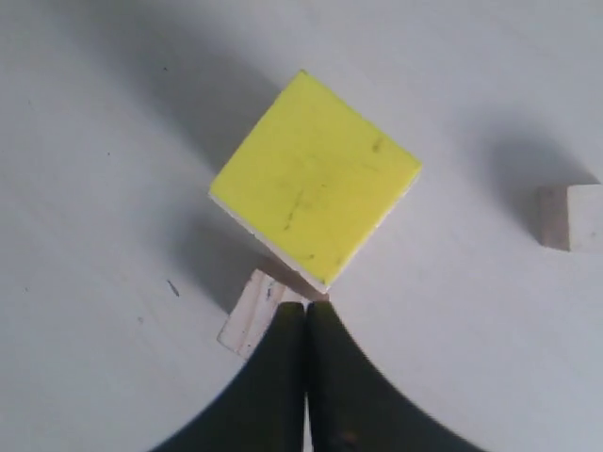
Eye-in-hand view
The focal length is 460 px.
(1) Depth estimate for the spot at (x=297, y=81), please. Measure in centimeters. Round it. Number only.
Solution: 18
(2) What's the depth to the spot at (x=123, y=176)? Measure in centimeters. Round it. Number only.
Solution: 33
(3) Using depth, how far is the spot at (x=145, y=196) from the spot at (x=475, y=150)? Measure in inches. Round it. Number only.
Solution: 9
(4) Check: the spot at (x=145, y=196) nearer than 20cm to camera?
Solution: no
